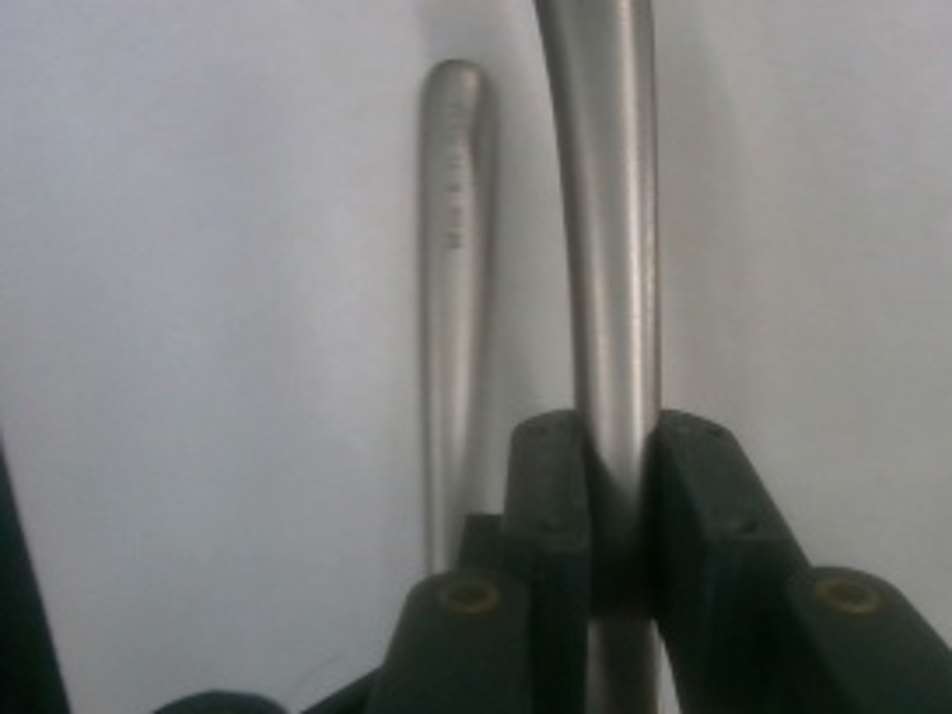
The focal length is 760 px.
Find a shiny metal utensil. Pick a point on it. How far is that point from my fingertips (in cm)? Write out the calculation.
Where the fingertips would meet: pixel (608, 464), depth ≈ 11.2 cm
Shiny metal utensil: pixel (460, 117), depth ≈ 14.7 cm
Forward = object depth − fingertip depth = 14.7 − 11.2 = 3.5 cm
Right of the fingertips ≈ -2.6 cm
Down from the fingertips ≈ -6.5 cm
Total distance = √(forward² + right² + down²) = √(3.5² + (-2.6)² + (-6.5)²) = 7.8 cm
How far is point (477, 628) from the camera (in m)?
0.063
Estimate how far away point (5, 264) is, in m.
0.138
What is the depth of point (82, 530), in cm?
13.5
